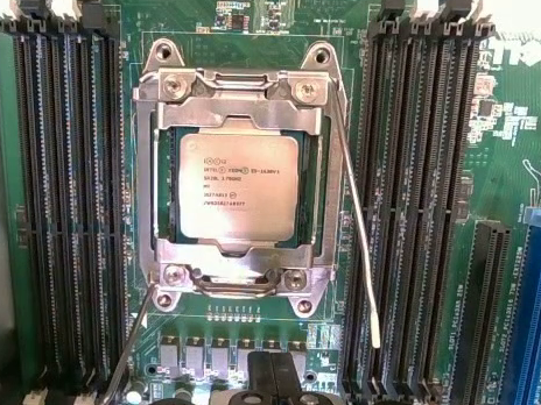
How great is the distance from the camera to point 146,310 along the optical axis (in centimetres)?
17.9

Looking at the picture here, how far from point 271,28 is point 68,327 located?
0.140 meters

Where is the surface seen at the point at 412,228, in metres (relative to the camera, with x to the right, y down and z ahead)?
(0.052, 0.010, 0.175)

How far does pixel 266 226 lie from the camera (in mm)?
168

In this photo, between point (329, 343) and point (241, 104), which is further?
point (329, 343)

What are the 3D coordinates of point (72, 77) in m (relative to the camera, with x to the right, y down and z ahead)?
(-0.070, -0.045, 0.161)

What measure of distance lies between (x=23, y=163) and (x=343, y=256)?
0.411 ft

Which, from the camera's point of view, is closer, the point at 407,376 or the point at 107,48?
the point at 107,48

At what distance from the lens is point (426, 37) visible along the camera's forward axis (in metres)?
0.162

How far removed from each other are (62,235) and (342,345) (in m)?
0.118

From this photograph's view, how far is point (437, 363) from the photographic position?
0.188 metres

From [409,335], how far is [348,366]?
0.089 feet

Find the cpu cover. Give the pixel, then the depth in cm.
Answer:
(232, 89), 16.2 cm

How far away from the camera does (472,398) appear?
0.183 metres

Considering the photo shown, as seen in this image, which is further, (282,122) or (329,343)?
(329,343)

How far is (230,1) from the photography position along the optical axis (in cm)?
16.3

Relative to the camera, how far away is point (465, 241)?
0.181 meters

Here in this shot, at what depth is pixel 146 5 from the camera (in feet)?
0.532
